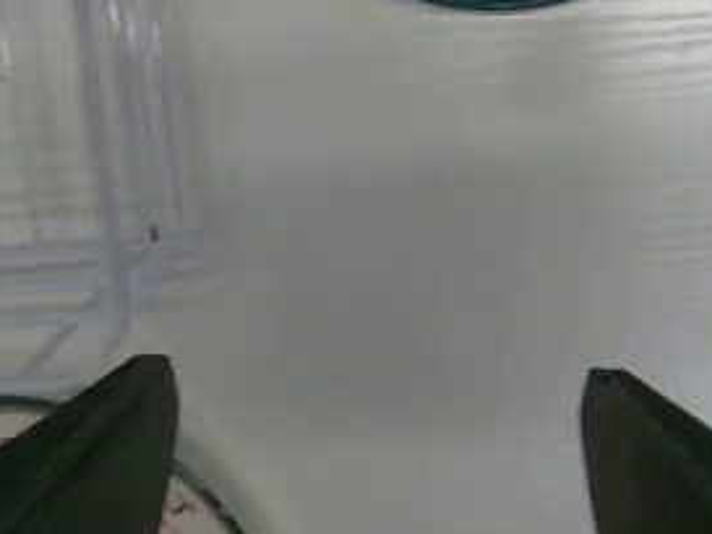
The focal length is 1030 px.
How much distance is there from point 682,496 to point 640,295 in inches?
10.03

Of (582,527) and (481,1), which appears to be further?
(582,527)

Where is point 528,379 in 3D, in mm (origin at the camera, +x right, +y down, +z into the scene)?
(61, 39, 360)

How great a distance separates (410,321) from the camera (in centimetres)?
36.3

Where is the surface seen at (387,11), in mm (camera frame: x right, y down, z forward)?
(11, -86, 343)

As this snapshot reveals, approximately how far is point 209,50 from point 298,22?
3.3 centimetres

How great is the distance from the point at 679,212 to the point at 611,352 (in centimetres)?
5.4

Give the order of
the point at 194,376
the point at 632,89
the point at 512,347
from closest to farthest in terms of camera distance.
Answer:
the point at 632,89 → the point at 512,347 → the point at 194,376

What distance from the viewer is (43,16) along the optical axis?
36.6 cm

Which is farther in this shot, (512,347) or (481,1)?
(512,347)

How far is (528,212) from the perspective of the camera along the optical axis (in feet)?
1.141

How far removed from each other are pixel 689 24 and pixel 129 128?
19.6 cm

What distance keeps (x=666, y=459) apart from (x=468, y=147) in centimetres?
24.9

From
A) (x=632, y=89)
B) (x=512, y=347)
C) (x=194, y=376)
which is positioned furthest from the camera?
(x=194, y=376)

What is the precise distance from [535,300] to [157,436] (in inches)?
9.02

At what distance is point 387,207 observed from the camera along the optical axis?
1.169 feet

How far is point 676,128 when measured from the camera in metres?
0.333

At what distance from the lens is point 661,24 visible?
0.327 metres

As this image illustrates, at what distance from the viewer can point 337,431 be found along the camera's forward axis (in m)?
0.377

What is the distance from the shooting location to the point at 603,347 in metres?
0.352

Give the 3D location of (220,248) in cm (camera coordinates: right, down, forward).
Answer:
(-4.8, -0.7, 37.1)

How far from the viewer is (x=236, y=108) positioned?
0.359m
